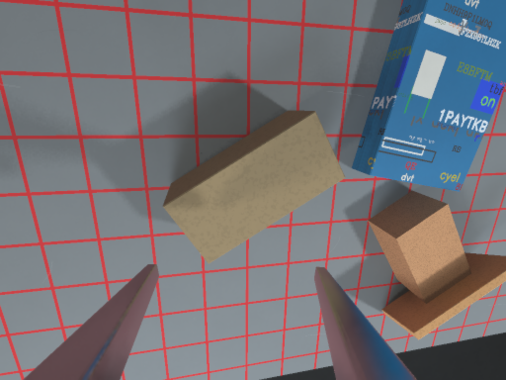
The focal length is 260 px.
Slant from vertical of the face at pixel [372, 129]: 0°
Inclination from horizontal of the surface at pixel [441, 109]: 0°
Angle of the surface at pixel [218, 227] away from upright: 90°
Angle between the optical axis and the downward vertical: 21°
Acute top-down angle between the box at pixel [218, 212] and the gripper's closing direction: 31°
